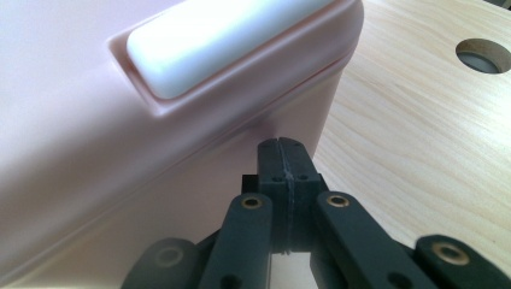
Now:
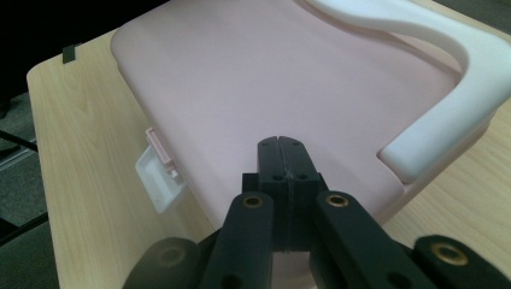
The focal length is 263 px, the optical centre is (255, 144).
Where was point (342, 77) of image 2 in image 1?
out of view
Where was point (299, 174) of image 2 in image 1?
on the gripper
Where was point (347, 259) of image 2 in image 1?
on the gripper
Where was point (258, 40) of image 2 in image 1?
out of view
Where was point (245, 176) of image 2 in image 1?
on the gripper
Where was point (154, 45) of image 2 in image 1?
out of view
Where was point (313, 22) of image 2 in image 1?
out of view
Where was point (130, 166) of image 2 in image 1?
out of view
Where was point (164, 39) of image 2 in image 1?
out of view
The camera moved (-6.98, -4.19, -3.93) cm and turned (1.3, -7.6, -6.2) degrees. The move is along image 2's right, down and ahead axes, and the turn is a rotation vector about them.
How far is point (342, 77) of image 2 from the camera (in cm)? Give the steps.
Match in image 1: out of view, so can't triangulate
Estimated depth: about 14.3 cm
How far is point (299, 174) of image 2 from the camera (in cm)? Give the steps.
Match in image 1: it moves with the camera, so can't triangulate
Estimated depth: about 8.1 cm
